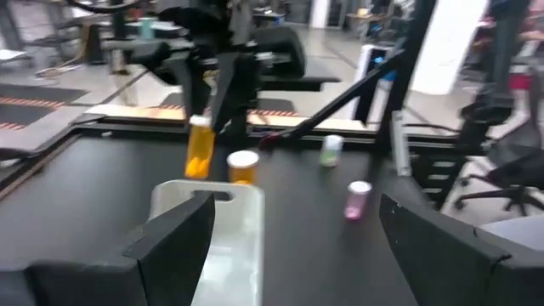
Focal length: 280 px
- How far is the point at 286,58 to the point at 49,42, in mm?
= 4506
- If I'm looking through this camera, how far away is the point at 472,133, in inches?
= 26.6
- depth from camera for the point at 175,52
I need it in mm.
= 301
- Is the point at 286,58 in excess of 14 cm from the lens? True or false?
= True
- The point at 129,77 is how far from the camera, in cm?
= 97.6
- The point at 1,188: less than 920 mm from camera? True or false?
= True
